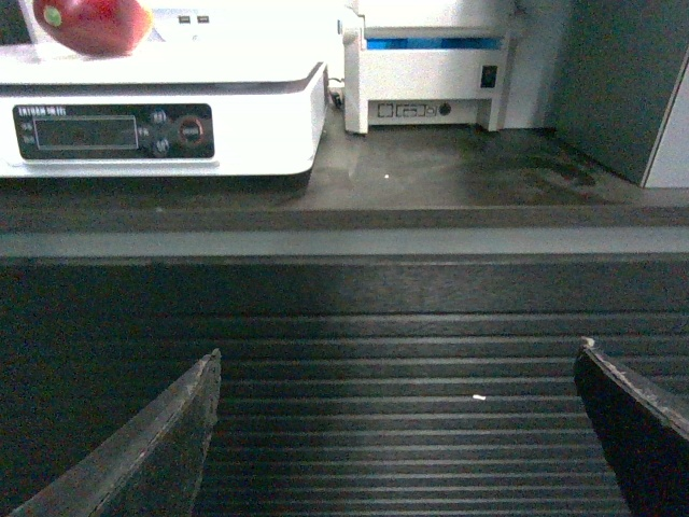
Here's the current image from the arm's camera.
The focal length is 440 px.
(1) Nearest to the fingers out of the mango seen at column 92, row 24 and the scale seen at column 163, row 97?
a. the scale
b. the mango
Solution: a
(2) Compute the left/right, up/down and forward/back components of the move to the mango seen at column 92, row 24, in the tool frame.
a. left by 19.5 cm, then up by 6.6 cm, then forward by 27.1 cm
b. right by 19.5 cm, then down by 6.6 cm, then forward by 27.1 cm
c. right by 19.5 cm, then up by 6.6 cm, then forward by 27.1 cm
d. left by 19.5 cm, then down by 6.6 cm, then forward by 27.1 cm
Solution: a
